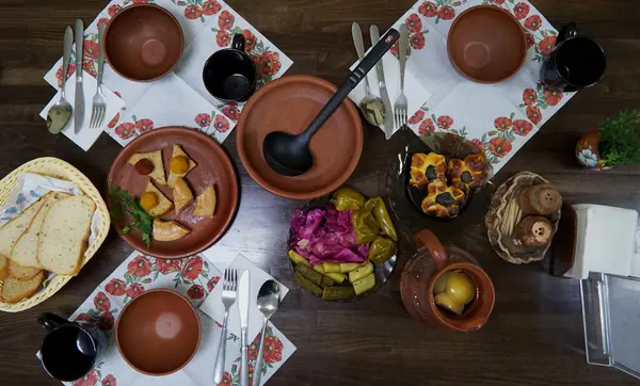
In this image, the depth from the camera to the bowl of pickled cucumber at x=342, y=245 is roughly 109.3 cm.
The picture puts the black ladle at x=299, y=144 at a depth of 110.1 cm.
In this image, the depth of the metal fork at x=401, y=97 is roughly 115.4 cm.
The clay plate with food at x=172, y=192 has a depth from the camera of 115.1 cm.
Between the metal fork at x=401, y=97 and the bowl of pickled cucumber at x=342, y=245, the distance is 29.3 cm.
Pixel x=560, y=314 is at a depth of 112.5 cm.
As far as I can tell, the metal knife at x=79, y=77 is 118.2 cm from the camera.
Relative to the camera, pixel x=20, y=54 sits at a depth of 120.4 cm.
